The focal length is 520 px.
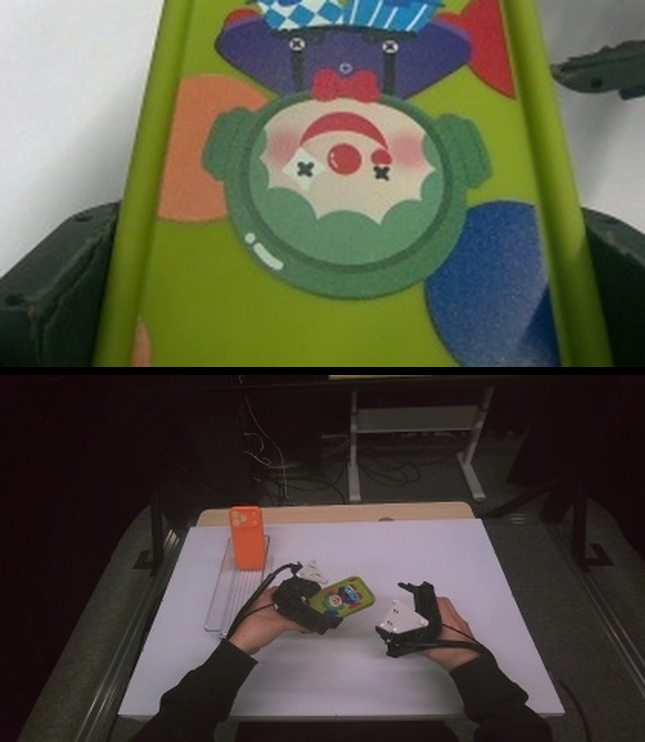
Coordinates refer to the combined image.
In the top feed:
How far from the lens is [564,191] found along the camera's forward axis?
3.36 inches

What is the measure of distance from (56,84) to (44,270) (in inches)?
6.34

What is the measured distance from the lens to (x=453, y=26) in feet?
0.331

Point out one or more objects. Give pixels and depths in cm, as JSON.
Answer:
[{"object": "case", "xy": [346, 270], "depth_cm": 7.9}]

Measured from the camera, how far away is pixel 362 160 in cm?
8.7

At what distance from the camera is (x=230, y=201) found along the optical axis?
83 millimetres

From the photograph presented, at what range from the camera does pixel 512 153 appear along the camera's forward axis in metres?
0.090

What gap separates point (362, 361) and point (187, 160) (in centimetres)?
4.2

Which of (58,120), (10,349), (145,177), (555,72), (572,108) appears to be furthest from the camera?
(572,108)

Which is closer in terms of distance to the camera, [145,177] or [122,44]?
[145,177]

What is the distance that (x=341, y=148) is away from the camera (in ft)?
0.288

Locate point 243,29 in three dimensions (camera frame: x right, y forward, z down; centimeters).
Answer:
(-1.5, 9.8, -2.9)

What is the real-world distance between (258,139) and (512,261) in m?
0.045

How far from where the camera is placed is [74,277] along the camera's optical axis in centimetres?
6.7

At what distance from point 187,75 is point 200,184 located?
23mm

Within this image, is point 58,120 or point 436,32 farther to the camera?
point 58,120

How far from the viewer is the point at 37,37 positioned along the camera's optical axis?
0.210 metres

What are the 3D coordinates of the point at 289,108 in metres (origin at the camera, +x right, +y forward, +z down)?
(-0.006, 0.091, -0.013)
